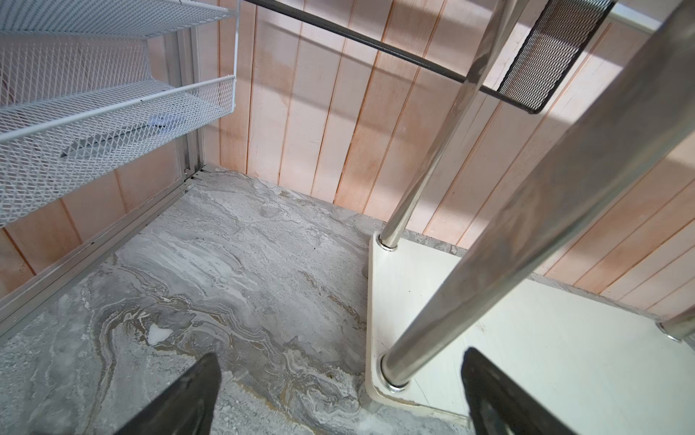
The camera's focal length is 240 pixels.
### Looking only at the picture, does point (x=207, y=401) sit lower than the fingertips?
Yes.

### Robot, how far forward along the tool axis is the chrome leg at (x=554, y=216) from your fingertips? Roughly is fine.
1 in.

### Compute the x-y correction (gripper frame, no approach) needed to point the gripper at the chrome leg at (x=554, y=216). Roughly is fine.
3 in to the right, 2 in up.

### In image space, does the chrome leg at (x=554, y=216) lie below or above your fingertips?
Above.

